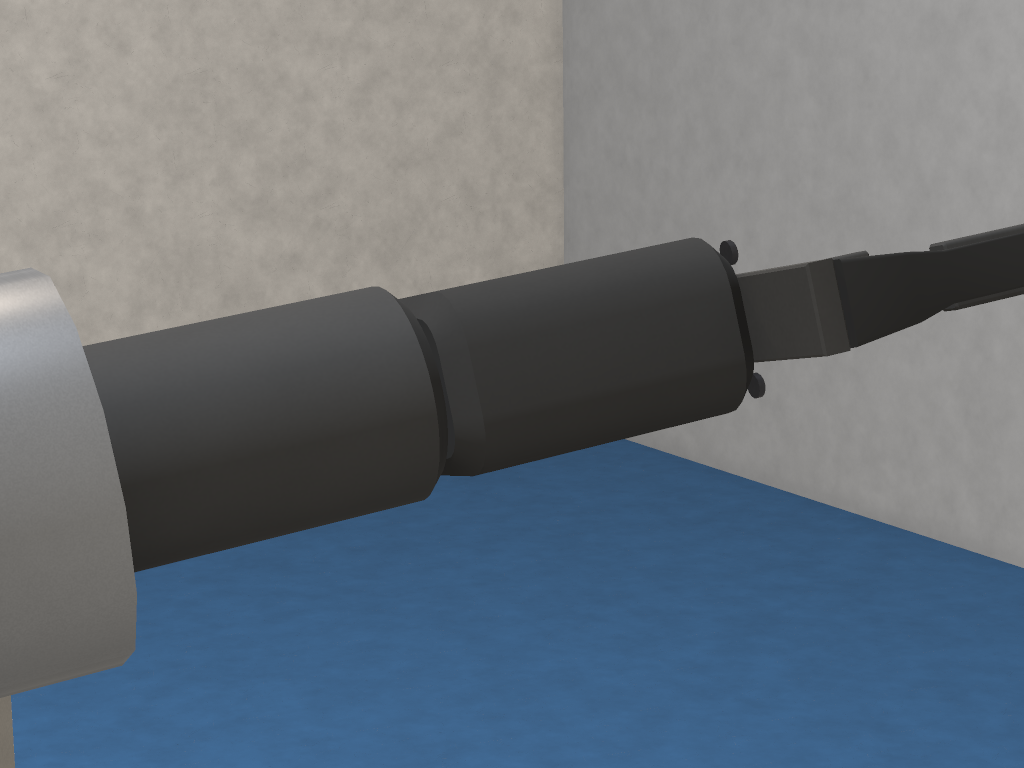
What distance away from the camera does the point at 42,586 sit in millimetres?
341

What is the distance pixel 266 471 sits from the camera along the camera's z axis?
36.8cm

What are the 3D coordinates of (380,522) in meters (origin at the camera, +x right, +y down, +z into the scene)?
(-0.254, 0.267, 4.033)

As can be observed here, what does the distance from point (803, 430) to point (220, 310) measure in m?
1.267

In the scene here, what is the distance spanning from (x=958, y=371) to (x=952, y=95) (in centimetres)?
49.3

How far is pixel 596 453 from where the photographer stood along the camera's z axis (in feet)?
15.107

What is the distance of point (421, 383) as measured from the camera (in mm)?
378

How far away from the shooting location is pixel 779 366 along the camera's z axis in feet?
13.847

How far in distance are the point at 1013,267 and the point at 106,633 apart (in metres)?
0.187

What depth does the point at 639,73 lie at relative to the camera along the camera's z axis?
454.3 cm

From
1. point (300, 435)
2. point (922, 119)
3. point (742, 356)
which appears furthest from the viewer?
point (922, 119)

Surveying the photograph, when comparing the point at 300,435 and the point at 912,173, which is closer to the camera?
the point at 300,435

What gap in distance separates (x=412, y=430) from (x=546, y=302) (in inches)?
1.37

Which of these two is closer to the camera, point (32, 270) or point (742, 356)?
point (32, 270)

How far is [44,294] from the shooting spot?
0.356 metres

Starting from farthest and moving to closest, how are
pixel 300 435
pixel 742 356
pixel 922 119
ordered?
pixel 922 119 → pixel 742 356 → pixel 300 435

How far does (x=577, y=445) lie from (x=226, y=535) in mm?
68

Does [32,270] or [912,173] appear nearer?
[32,270]

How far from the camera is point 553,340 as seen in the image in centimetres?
38.5

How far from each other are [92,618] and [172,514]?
0.081 ft

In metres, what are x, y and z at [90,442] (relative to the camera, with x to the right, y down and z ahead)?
(-0.069, 0.010, 0.341)

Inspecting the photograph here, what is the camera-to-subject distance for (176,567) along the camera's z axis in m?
3.735

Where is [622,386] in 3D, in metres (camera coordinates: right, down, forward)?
(0.021, 0.000, 0.390)
